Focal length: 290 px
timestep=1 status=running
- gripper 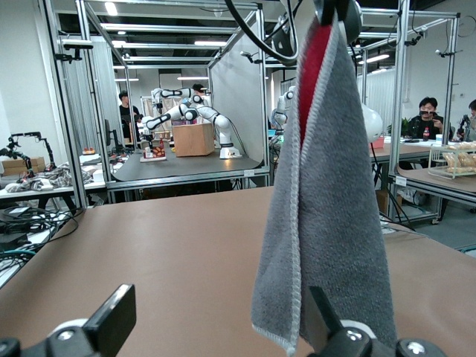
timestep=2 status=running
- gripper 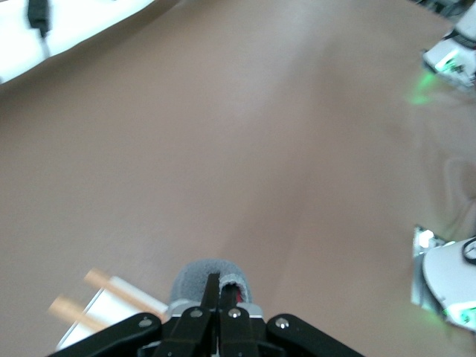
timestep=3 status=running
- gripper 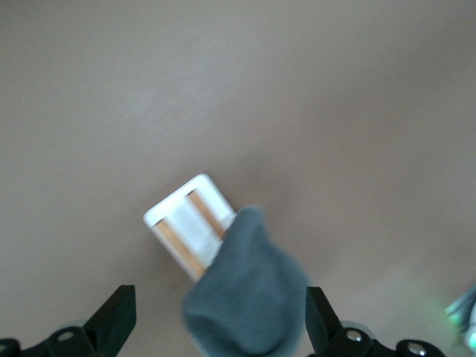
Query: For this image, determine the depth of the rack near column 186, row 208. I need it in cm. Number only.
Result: 41.4
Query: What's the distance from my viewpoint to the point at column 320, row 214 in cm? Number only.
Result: 46.6
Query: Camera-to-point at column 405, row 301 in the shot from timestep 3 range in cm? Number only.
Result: 52.7
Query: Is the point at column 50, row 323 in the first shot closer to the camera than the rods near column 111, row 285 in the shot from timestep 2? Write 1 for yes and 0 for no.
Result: 0
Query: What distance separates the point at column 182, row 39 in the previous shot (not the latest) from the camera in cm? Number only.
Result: 83.2
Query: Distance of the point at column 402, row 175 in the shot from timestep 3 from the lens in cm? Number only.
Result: 49.3
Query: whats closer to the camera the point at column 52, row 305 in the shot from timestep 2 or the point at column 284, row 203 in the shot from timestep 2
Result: point at column 52, row 305 in the shot from timestep 2
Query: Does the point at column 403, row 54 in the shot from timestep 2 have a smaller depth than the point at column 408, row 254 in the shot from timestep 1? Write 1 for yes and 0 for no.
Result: 0
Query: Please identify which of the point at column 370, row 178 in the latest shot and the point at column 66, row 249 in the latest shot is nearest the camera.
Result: point at column 66, row 249 in the latest shot
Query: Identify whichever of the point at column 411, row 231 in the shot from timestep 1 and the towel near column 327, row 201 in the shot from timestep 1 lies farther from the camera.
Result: point at column 411, row 231 in the shot from timestep 1
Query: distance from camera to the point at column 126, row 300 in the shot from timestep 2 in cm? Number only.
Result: 42.2
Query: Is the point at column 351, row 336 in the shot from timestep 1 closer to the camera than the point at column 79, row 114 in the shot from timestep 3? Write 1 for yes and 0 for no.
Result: 1
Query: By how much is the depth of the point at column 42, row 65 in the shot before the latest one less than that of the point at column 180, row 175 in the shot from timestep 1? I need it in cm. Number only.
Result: 150.7
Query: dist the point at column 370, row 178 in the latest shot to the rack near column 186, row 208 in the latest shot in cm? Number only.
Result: 30.6
